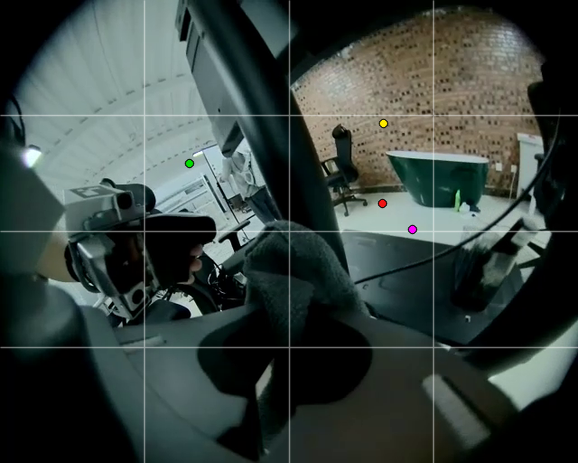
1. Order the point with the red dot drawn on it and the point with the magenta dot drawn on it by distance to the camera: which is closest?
The point with the magenta dot drawn on it is nearer the lens.
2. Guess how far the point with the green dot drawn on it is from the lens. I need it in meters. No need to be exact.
Roughly 3.5 m from the viewpoint.
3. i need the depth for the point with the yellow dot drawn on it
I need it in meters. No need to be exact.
Around 1.5 m.
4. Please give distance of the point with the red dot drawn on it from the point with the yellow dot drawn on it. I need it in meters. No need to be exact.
It comes to 1.2 m.
